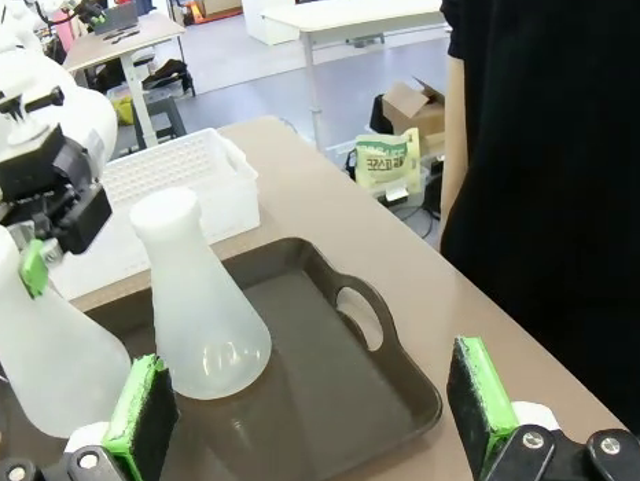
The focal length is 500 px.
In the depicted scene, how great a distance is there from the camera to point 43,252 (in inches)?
11.96

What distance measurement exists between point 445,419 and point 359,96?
3.494m

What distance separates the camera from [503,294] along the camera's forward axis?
494 millimetres

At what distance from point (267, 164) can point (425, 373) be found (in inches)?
19.05

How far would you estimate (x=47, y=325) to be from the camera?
301 mm

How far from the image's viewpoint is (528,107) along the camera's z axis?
0.375 meters

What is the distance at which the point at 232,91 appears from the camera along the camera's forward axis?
4.108 meters

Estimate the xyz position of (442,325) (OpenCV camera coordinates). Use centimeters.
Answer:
(11.6, 7.9, 45.4)

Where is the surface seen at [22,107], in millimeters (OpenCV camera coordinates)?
(-241, -109, 345)

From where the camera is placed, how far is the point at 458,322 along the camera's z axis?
0.456 meters

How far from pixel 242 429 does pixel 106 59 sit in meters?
2.106

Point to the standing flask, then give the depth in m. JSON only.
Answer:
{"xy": [198, 316], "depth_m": 0.371}

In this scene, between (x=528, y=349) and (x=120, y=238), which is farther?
(x=120, y=238)

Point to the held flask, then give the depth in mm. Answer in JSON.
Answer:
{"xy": [33, 342], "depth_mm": 296}

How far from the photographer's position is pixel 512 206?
0.437 m

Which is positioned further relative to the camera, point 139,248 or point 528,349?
point 139,248

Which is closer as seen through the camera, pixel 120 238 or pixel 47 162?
pixel 47 162

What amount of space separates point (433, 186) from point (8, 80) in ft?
6.609

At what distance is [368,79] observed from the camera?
3962mm
